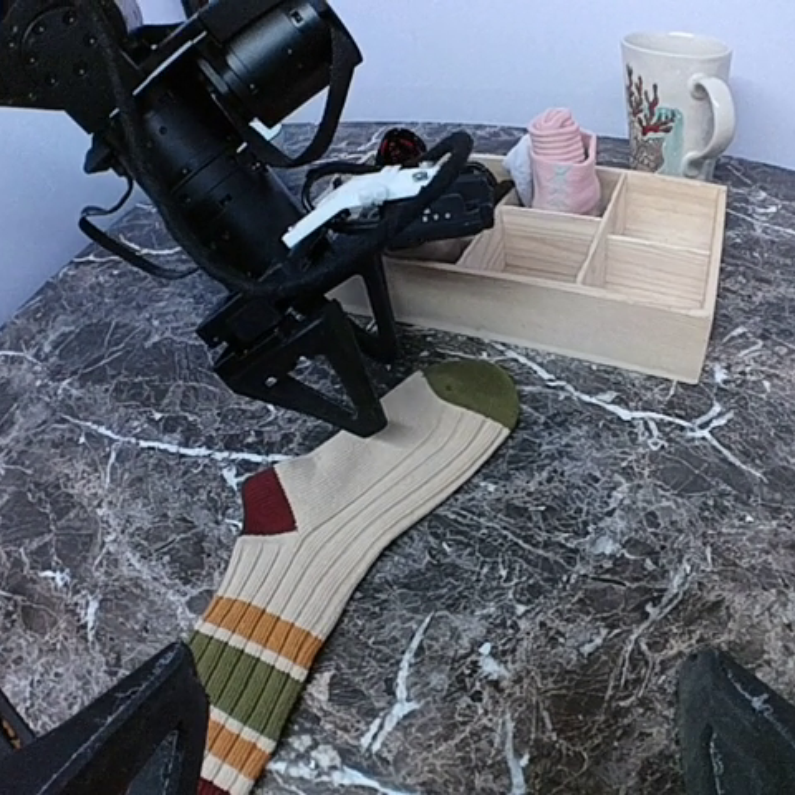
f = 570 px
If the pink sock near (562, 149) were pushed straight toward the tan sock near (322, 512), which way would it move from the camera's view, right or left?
left
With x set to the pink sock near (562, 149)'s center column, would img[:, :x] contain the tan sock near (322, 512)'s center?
yes
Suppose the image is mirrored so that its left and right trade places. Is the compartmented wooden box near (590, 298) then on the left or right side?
left
